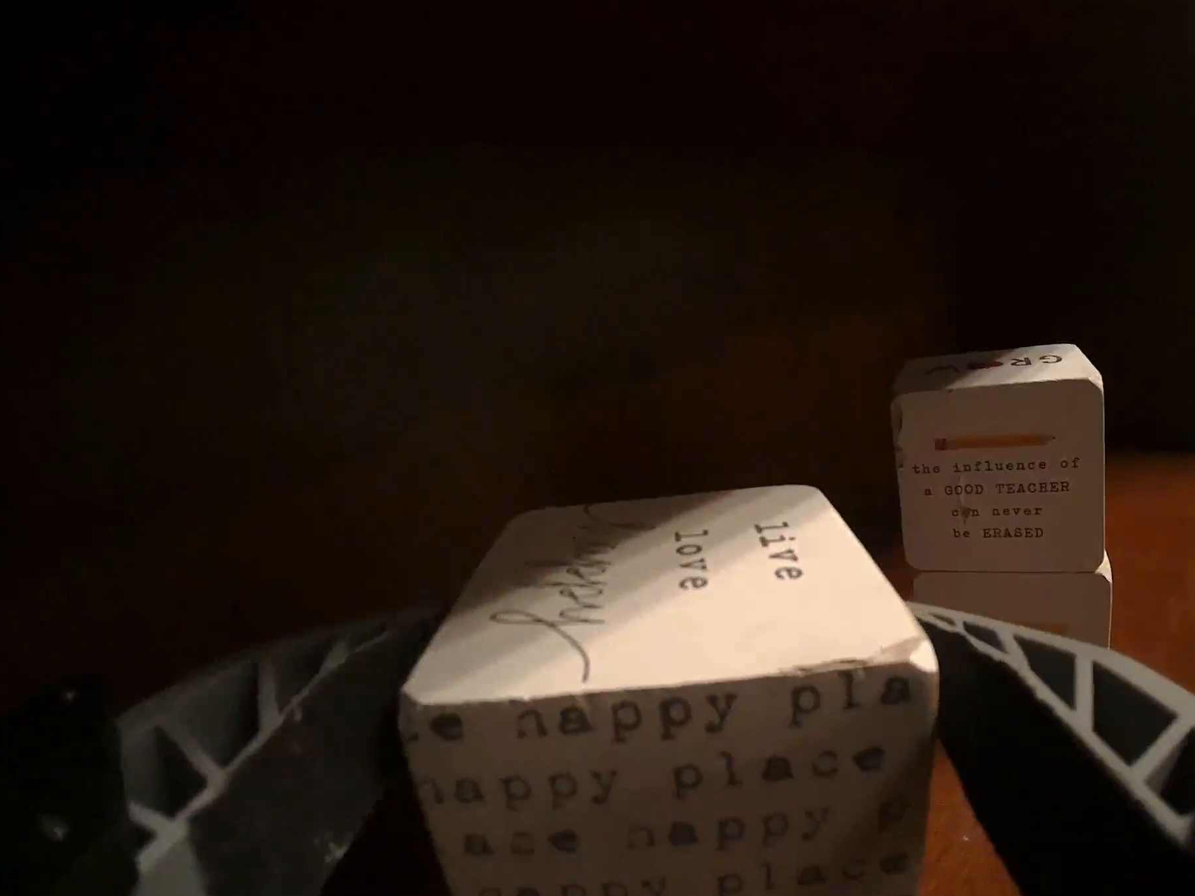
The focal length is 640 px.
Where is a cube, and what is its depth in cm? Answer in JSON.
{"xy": [667, 711], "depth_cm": 7.5}
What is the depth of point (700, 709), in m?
0.075
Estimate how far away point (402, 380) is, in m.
0.268
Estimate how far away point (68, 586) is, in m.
0.187
